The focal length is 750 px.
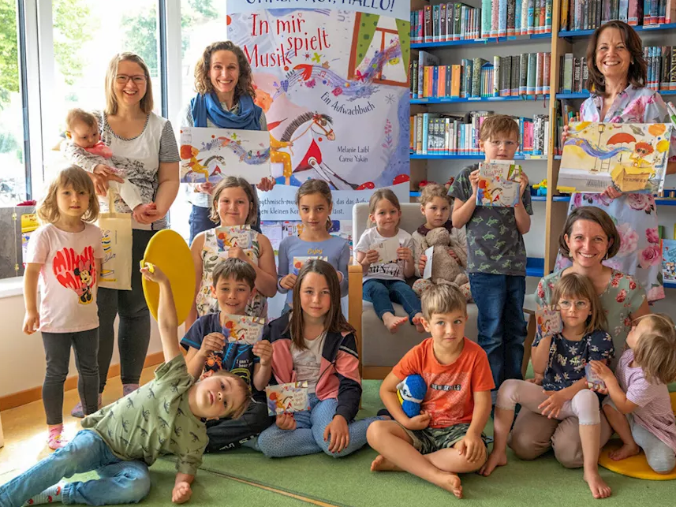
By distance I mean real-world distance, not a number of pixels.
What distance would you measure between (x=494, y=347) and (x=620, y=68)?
1.27m

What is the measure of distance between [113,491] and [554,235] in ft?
10.1

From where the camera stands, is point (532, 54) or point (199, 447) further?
point (532, 54)

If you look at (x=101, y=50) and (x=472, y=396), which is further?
(x=101, y=50)

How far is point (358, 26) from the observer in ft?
13.2

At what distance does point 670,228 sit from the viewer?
4361 mm

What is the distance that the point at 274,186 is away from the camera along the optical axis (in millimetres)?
4115

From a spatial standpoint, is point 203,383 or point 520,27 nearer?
point 203,383

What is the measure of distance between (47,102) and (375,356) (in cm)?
213

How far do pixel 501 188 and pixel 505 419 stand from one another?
0.93m

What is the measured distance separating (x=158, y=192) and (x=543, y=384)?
1.73 m

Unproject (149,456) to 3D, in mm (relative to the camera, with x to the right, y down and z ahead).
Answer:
(-629, 680, 2524)

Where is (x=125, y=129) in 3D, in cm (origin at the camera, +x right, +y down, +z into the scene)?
(-87, -51, 310)

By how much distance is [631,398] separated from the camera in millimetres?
2572

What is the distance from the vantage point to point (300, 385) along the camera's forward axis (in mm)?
2738

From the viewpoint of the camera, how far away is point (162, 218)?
3228 mm

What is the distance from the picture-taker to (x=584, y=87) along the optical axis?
4373 millimetres

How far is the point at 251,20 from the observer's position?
398 cm

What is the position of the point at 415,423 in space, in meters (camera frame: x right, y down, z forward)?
(0.27, 0.59, 2.62)

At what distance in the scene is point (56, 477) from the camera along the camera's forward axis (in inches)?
91.2

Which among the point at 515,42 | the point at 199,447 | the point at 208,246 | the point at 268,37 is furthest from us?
the point at 515,42

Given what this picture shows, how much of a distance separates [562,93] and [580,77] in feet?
0.44

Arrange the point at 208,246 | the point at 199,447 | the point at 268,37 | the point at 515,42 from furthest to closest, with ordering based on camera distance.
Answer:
the point at 515,42
the point at 268,37
the point at 208,246
the point at 199,447
